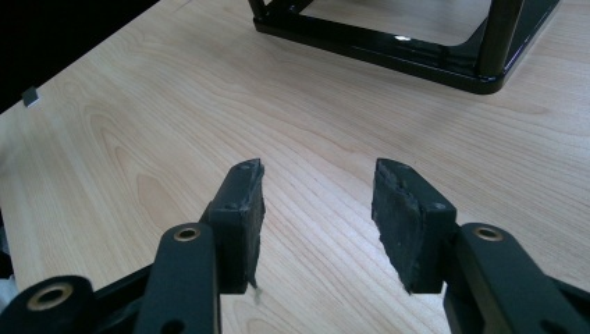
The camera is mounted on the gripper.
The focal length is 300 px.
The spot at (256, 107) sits 28.2 centimetres from the camera.
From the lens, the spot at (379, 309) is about 16.3 centimetres away.
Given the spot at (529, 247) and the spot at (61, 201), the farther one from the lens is the spot at (61, 201).
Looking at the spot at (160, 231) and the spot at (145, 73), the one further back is the spot at (145, 73).
